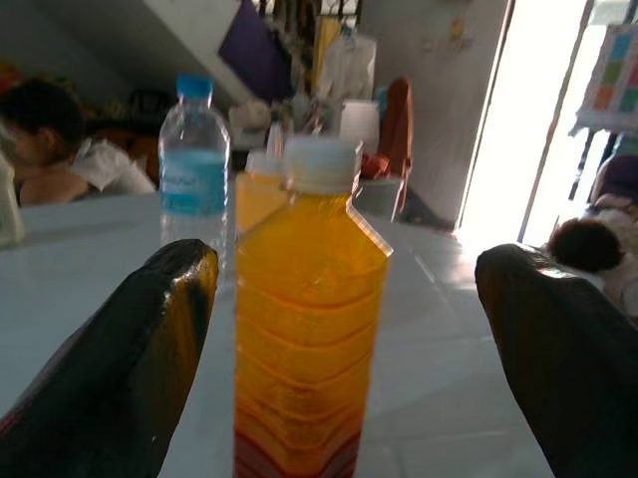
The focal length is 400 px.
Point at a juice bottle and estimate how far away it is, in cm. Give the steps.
Location: (304, 330)
Edge pixels: (236, 306), (381, 308)
Span in the image = √((381 - 236)² + (308 - 306)²) = 145 px
True span ≈ 5.4 cm
Distance = focal length × true span / span in the image = 400 × 5.4 / 145 = 14.9 cm
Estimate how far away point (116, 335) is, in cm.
6.0
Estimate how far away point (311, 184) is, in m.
0.141
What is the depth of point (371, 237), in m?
0.150
